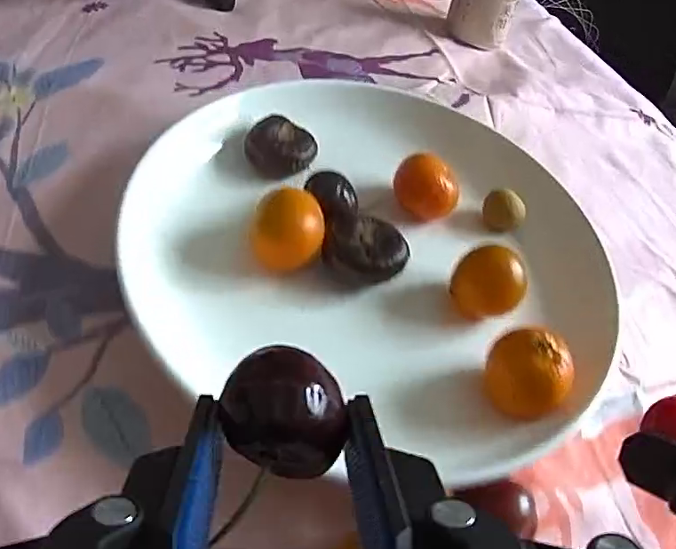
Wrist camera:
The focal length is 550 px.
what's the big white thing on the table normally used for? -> It's a plate, normally used for serving or holding food.
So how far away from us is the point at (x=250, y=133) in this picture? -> about 30 centimetres
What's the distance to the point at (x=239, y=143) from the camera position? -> about 30 centimetres
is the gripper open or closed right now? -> It's partly closed, with its jaws gripping a dark round fruit.
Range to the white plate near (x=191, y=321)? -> about 23 centimetres
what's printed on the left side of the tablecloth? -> branches with blue leaves
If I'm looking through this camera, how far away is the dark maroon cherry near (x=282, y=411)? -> about 11 centimetres
